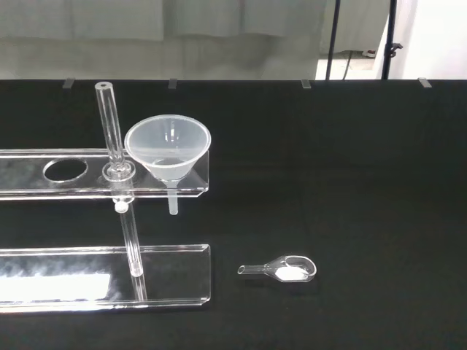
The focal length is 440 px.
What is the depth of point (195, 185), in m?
0.474
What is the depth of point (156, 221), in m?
0.692
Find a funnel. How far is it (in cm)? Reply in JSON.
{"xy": [168, 142], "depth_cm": 50.4}
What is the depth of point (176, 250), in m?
0.645
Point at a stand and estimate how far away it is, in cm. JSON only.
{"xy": [132, 275], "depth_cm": 60.7}
